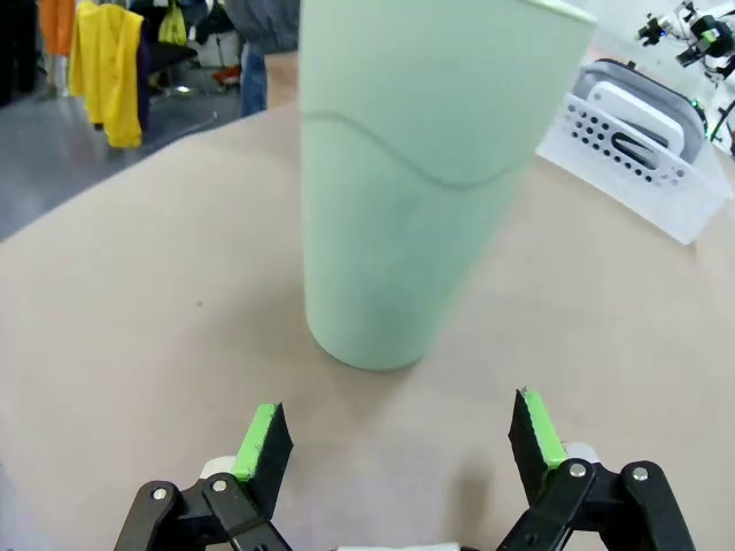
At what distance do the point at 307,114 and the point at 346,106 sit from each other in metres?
0.020

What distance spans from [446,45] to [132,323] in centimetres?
17.9

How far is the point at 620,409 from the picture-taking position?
190mm

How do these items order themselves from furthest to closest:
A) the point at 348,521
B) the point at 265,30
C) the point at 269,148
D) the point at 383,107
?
1. the point at 265,30
2. the point at 269,148
3. the point at 348,521
4. the point at 383,107

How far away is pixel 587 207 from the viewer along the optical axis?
32.9cm

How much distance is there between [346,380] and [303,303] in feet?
0.154

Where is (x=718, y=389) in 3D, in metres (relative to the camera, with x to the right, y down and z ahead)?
(0.235, 0.065, 0.211)

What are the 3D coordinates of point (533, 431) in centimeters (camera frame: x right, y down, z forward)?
(4.6, 4.0, 11.2)

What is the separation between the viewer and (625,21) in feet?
7.252

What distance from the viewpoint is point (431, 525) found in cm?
14.0

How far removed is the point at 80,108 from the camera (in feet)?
6.593

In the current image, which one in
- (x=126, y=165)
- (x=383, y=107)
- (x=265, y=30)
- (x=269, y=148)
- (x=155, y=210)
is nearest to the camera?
(x=383, y=107)

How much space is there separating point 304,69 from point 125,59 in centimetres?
182.1

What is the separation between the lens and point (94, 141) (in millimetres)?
1762

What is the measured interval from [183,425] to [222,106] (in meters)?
2.400

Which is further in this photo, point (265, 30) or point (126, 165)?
point (126, 165)

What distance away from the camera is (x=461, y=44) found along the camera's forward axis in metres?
0.074

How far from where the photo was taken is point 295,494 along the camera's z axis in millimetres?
141

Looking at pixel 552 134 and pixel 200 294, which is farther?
pixel 552 134

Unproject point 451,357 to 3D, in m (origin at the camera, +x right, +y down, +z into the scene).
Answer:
(0.036, 0.030, 0.196)

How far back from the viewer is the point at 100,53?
4.068 feet

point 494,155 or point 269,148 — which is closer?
point 494,155

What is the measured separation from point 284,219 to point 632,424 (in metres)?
0.231
